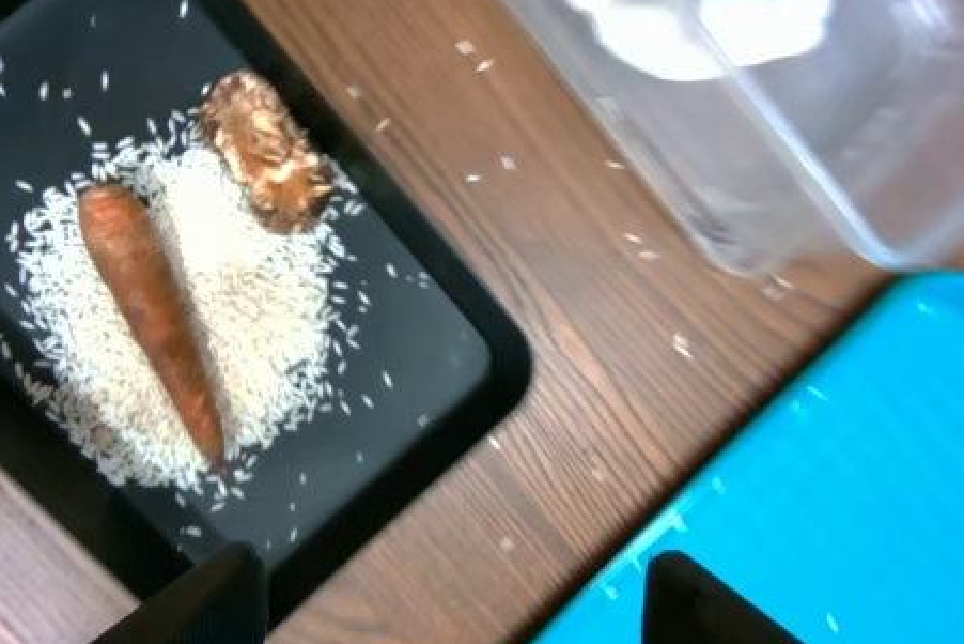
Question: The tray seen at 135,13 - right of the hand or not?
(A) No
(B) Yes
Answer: A

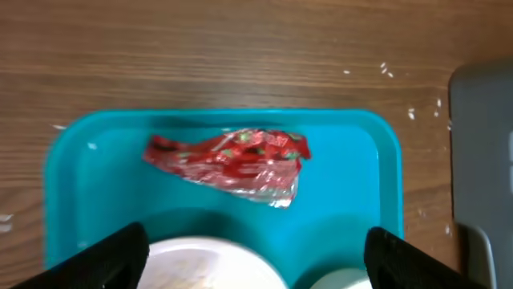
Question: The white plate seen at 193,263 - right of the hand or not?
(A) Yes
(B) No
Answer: B

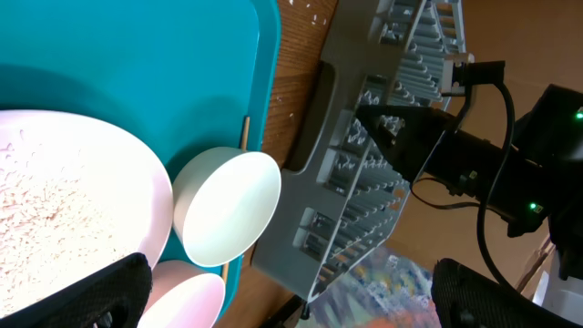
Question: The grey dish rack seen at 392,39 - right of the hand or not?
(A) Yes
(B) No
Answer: A

